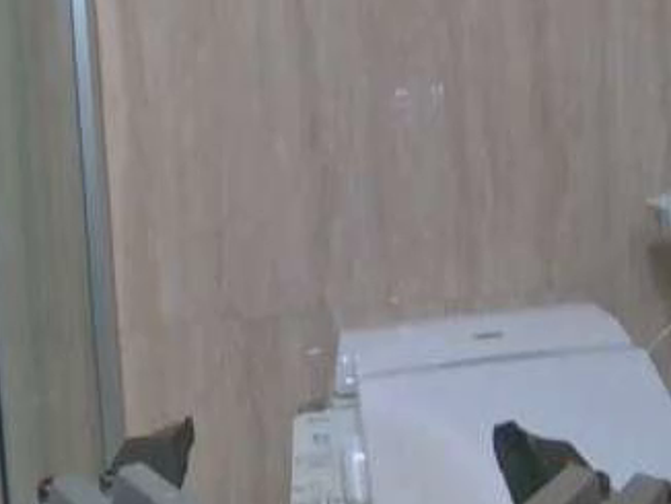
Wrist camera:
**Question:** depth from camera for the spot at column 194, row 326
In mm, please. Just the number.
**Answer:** 1084

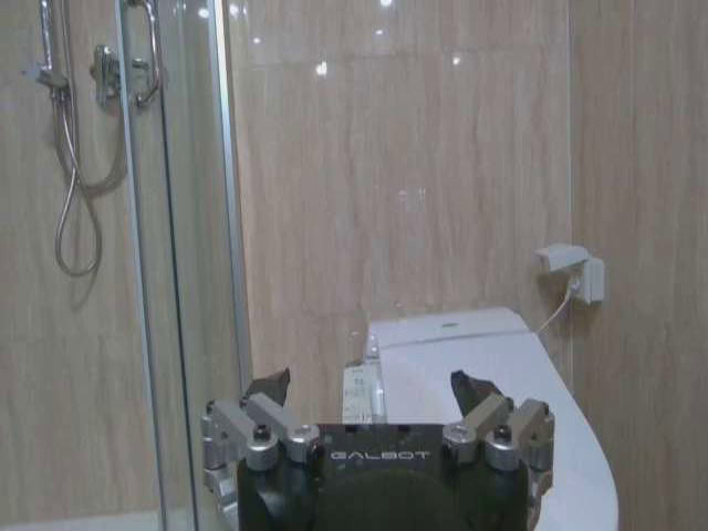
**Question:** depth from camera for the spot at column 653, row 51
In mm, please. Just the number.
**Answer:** 767

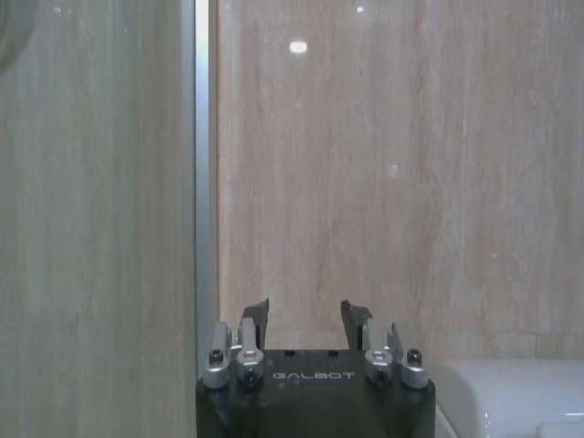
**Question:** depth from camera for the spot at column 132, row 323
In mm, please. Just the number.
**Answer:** 476

